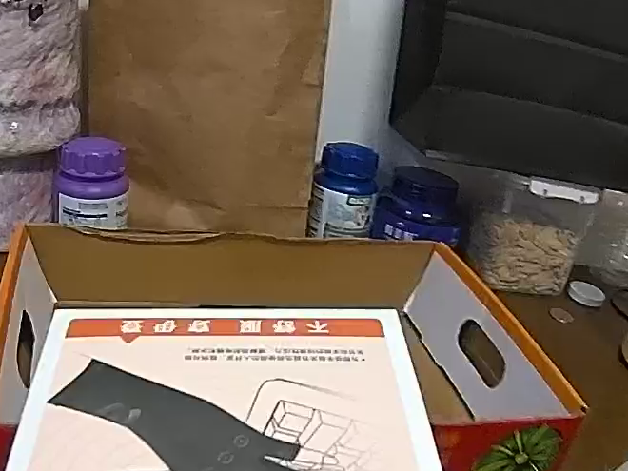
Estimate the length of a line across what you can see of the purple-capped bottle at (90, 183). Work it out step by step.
Physical size ~ 6.1 cm
Opposite edges: (55, 183), (127, 183)
Size in pixels = 127 - 55 = 72 px
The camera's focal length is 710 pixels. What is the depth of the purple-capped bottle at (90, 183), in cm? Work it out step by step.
Depth = focal length * physical size / size in pixels = 710 * 6.1 / 72 = 60.2 cm
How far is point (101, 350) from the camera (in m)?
0.17
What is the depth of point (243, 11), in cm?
54.8
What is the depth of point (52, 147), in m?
0.57
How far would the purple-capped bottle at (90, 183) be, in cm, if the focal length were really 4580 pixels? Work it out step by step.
Depth = focal length * physical size / size in pixels = 4580 * 6.1 / 72 = 388.0 cm
